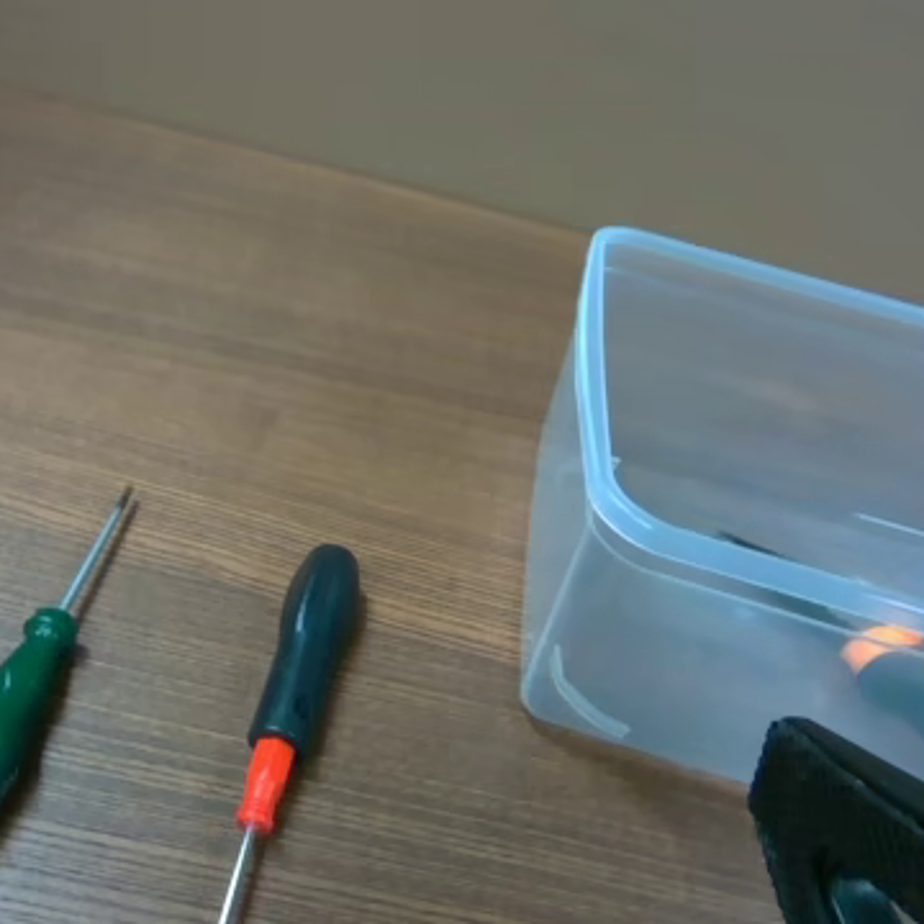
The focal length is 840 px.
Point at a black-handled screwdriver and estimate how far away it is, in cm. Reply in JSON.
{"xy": [324, 591], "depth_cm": 26.9}
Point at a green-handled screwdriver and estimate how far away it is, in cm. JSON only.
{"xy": [3, 727], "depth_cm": 21.9}
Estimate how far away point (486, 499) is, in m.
0.344
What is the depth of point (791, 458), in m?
0.360
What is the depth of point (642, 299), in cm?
33.4
